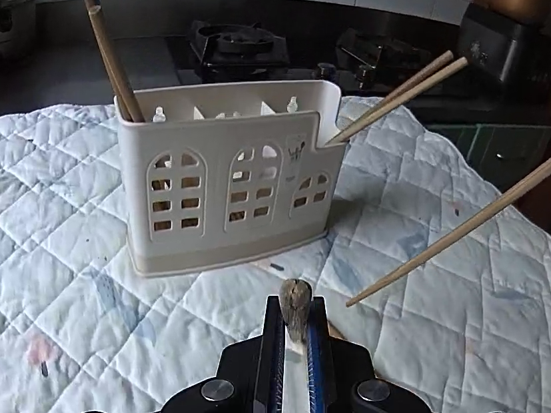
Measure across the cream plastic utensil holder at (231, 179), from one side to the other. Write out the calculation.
Actual size ≈ 15.4 cm
Opposite edges: (226, 84), (244, 260)
Size in pixels = √((244 − 226)² + (260 − 84)²) = 177 px
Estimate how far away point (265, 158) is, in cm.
31.0
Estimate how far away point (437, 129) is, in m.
0.905
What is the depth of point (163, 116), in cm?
31.0
